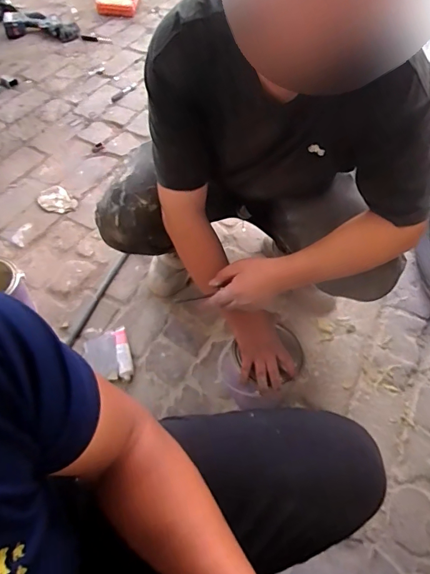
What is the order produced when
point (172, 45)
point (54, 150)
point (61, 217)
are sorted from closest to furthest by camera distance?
point (172, 45)
point (61, 217)
point (54, 150)

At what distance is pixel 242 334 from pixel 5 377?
0.648 meters

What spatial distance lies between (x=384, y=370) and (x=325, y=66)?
2.517 ft

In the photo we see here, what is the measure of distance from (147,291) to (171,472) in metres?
0.773

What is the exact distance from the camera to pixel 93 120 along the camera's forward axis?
164.7 centimetres

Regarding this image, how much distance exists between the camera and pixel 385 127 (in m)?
0.678

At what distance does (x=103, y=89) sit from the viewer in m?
1.760

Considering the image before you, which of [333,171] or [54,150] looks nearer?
[333,171]

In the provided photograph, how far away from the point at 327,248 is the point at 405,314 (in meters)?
0.571

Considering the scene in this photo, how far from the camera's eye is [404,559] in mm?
845

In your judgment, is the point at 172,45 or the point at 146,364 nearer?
the point at 172,45

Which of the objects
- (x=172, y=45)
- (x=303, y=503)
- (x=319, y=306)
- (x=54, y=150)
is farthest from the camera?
(x=54, y=150)

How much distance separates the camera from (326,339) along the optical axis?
111.9 centimetres

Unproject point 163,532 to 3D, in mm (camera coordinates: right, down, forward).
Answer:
(-52, 246, 424)

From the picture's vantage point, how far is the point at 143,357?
1.054 meters

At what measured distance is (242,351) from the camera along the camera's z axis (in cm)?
87.6

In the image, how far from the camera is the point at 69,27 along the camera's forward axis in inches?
78.77

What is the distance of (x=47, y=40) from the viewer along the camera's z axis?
1.973m

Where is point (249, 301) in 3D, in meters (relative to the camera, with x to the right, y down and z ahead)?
(0.060, 0.026, 0.744)

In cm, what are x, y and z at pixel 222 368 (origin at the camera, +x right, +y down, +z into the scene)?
(1.7, 20.0, 104.2)

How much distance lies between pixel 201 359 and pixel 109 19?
6.590ft

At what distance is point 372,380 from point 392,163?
57.4 centimetres

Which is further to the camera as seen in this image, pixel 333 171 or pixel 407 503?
pixel 407 503
